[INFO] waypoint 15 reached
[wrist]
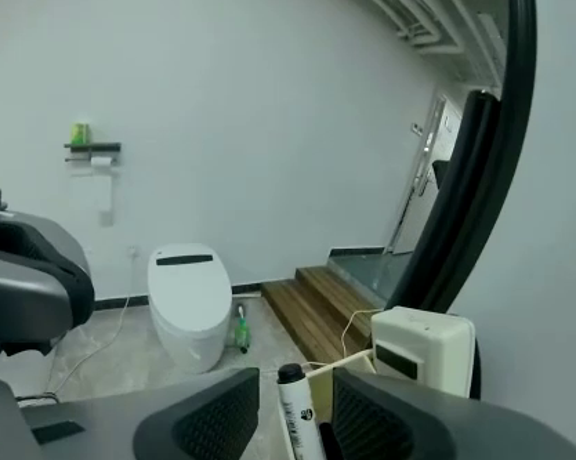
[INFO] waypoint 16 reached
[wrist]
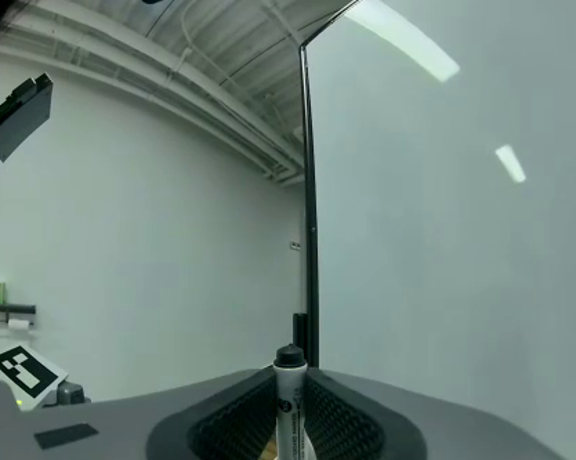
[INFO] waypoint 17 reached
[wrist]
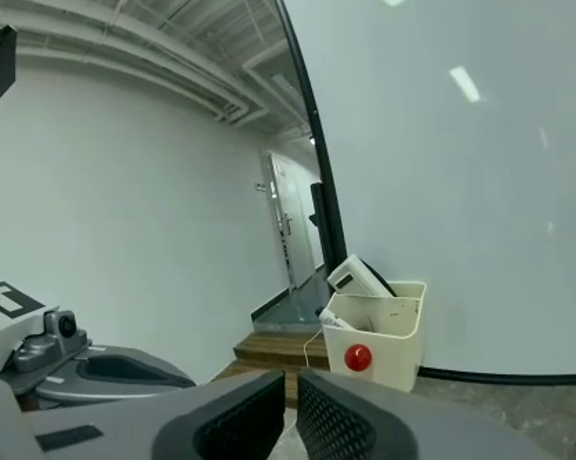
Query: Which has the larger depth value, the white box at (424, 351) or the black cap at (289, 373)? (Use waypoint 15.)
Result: The black cap.
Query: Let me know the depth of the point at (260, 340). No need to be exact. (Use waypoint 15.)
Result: 1.23 m.
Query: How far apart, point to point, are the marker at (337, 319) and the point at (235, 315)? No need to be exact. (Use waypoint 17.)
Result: 1.77 m.
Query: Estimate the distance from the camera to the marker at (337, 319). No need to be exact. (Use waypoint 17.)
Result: 0.23 m.
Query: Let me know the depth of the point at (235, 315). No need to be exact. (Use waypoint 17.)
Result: 1.77 m.
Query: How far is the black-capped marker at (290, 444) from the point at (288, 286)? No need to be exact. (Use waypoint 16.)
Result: 2.34 m.
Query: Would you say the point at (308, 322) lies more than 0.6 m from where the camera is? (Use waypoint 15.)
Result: Yes.
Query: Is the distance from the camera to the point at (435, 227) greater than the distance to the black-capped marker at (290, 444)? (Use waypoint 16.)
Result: Yes.
